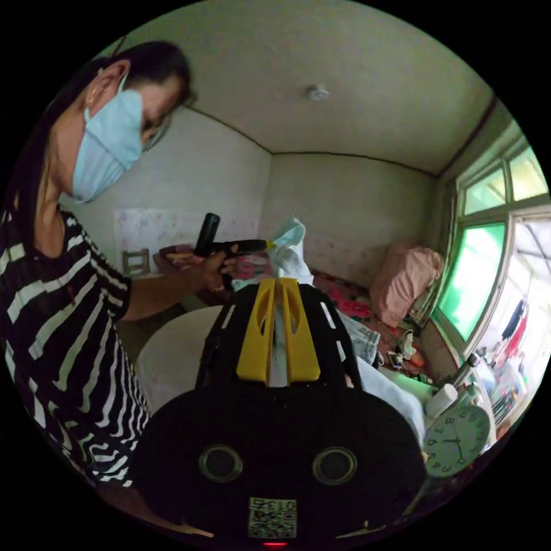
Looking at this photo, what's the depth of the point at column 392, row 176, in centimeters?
155.4 cm
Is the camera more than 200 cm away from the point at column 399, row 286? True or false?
False
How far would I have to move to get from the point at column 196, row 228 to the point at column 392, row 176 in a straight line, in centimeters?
281.5 cm
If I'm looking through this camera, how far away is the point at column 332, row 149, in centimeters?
173.8 cm
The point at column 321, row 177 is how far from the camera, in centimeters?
208.9 cm
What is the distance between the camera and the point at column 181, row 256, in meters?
1.816 m
